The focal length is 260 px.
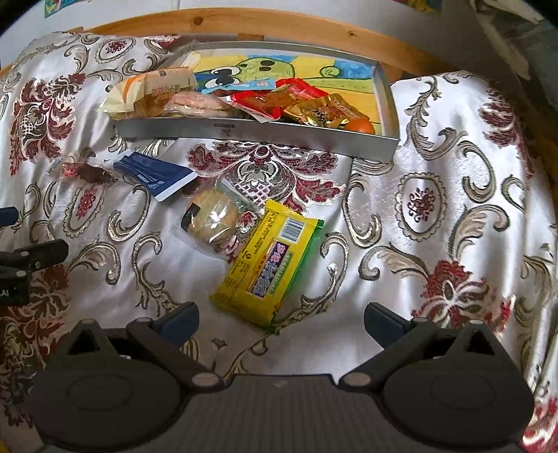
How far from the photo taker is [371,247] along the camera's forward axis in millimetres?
228

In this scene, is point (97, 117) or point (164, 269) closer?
point (164, 269)

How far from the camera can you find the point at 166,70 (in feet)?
0.790

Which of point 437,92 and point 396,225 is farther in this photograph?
point 437,92

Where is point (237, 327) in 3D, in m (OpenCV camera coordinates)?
(-0.035, 0.066, 0.192)

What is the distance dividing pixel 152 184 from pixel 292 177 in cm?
13.4

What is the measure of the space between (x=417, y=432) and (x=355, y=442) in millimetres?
13

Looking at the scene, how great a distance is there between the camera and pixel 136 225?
0.221 m

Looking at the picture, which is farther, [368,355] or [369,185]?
[369,185]

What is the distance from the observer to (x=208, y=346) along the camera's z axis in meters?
0.179

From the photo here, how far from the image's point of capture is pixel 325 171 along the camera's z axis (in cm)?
24.9

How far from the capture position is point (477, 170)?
0.198 m

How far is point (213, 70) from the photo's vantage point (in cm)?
35.6

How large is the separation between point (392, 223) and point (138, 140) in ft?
1.081

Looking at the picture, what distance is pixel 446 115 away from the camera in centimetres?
24.9

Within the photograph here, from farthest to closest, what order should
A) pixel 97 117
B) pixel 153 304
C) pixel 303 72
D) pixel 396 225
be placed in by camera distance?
pixel 303 72 > pixel 97 117 > pixel 396 225 > pixel 153 304

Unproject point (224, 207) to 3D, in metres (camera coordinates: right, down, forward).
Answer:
(-0.050, -0.031, 0.222)

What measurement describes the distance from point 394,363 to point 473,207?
205 millimetres

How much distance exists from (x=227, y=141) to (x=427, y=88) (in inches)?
11.44

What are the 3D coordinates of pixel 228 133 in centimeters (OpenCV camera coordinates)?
(-5.8, -11.7, 26.0)

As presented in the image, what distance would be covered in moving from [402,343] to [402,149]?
264 mm

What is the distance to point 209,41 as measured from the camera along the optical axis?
366mm

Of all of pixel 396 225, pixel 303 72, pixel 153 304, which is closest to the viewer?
pixel 153 304
